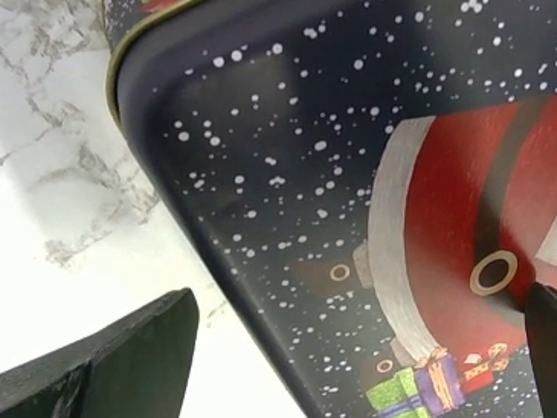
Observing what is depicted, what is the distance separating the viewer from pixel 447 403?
0.159 m

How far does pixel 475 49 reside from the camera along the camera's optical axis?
0.100 meters

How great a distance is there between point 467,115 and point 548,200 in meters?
0.034

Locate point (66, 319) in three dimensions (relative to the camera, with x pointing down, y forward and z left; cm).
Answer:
(3.3, 18.7, 6.2)

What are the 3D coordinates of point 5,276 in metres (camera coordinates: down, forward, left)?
(0.019, 0.173, 0.073)

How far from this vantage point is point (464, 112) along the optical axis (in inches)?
4.19

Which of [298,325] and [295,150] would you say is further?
[298,325]

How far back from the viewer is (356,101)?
100 mm

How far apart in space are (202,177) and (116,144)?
6.7 cm

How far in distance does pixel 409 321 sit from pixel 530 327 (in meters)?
0.030

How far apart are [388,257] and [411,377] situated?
0.044 metres

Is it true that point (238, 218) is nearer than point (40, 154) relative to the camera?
Yes

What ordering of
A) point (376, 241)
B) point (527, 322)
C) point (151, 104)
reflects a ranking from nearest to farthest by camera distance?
point (151, 104) → point (376, 241) → point (527, 322)

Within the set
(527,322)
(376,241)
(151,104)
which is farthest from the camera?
(527,322)

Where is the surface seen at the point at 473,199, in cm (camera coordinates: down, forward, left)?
(-0.2, 11.9, -4.0)

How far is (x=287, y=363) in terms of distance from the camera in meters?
0.133

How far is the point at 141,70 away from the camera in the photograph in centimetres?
9.3

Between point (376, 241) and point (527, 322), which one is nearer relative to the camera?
point (376, 241)

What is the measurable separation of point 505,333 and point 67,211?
12.0 cm

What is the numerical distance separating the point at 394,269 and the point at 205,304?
0.092m

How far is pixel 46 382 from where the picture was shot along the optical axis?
0.301ft

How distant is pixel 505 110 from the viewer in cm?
10.9

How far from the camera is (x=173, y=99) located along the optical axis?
9.3cm
